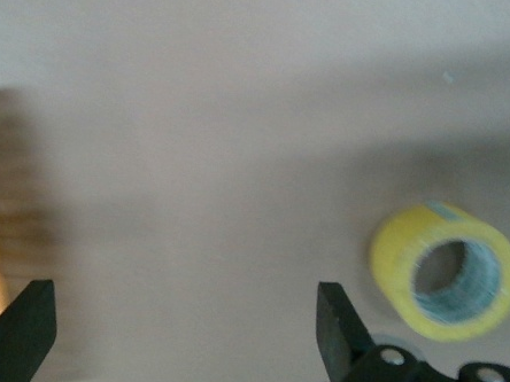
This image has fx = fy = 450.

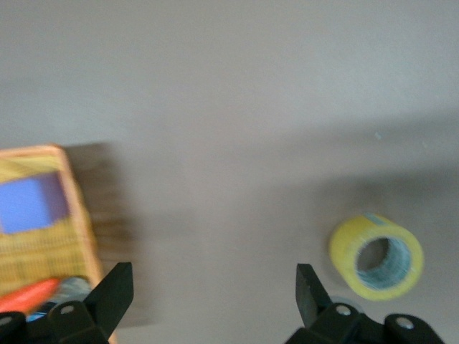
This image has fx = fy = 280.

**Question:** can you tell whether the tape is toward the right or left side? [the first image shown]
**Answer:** Right.

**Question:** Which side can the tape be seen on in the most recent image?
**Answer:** Right.

